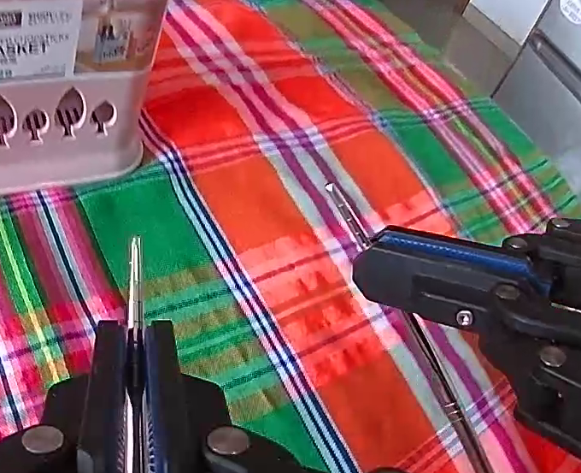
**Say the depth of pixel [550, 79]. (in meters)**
0.909 meters.

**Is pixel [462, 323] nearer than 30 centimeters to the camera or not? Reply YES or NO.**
YES.

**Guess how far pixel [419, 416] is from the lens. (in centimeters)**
20.8 centimeters.

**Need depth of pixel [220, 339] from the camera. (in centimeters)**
19.4 centimeters.

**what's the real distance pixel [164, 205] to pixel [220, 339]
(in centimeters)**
6.4 centimeters.

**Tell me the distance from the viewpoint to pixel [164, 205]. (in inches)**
8.6 inches.

